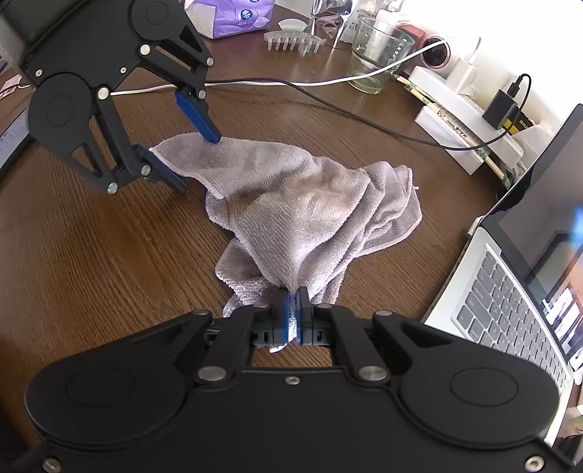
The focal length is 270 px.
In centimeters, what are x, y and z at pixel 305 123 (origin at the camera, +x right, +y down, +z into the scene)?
(1.7, -12.5, 29.1)

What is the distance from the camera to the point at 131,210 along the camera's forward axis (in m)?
0.20

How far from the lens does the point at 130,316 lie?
0.524 feet

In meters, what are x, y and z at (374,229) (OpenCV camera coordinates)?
(0.073, -0.004, 0.229)

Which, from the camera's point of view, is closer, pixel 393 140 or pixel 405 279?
pixel 405 279

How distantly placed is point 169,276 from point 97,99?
12.9 centimetres

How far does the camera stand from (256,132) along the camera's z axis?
26.8 centimetres

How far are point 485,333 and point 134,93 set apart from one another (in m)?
0.47

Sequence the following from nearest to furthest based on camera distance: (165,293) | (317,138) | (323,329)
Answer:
(323,329)
(165,293)
(317,138)

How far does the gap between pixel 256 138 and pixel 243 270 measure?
0.14 m

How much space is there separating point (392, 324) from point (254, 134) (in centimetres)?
23.8

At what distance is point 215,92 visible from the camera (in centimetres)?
29.1

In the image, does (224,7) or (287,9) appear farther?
(287,9)

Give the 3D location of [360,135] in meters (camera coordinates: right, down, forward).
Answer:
(0.083, -0.116, 0.303)

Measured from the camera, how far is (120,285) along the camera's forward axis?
0.552 feet

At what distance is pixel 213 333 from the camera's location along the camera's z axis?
0.08 m

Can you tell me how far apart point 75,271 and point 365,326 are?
208 millimetres

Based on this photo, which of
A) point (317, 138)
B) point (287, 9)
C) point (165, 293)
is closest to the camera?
point (165, 293)

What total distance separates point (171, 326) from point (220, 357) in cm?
2.5

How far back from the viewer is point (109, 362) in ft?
0.17

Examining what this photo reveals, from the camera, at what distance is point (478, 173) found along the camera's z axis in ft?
1.12

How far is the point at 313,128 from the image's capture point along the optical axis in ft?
0.95

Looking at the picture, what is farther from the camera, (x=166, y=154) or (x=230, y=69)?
(x=230, y=69)
